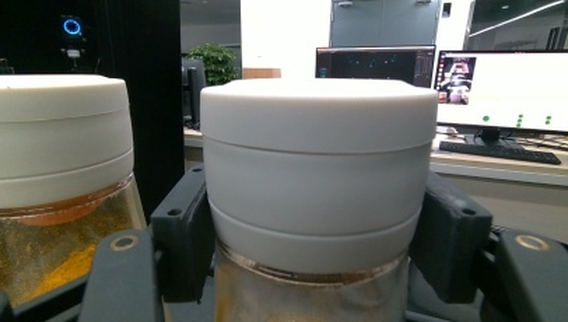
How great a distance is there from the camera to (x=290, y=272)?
0.240 feet

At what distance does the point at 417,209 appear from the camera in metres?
0.079

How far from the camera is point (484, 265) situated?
74 mm

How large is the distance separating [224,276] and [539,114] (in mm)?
1802

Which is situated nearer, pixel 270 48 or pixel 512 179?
pixel 512 179

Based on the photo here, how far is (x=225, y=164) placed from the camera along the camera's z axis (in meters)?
0.072

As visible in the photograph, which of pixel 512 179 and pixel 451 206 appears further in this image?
pixel 512 179

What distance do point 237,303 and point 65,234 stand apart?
5.7 centimetres

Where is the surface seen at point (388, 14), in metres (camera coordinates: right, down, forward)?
(1.071, -1.506, 3.148)

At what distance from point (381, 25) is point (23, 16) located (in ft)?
9.915

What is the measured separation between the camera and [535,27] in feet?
9.522

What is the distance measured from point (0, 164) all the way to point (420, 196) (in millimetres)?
112

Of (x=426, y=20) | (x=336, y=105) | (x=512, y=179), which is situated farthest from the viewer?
(x=426, y=20)

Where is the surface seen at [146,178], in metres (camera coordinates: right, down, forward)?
(-0.605, 0.077, 1.325)

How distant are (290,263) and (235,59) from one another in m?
4.074

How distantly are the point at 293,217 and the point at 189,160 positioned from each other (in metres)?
1.685

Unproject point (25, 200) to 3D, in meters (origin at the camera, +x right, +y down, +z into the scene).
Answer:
(-0.073, 0.011, 0.084)

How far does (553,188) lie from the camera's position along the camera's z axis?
1.173 m

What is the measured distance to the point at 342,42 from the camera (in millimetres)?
3367

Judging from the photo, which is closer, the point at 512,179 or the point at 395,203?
the point at 395,203

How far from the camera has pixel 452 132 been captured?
164.7 cm

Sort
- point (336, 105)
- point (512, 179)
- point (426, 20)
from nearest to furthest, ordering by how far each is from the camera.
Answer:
point (336, 105), point (512, 179), point (426, 20)

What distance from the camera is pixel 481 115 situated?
58.70 inches
